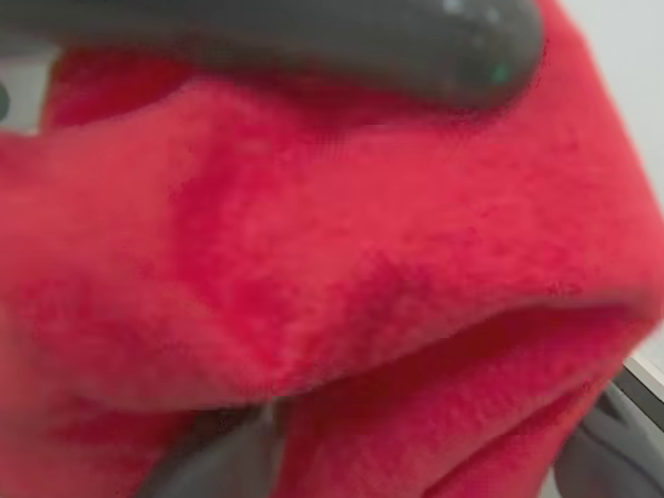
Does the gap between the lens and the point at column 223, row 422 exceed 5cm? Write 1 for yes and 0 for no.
1

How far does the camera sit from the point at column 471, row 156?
approx. 7.2cm

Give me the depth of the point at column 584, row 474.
approx. 7.7cm

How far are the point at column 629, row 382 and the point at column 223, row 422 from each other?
approx. 80.8cm

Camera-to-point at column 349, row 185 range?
approx. 7.2cm

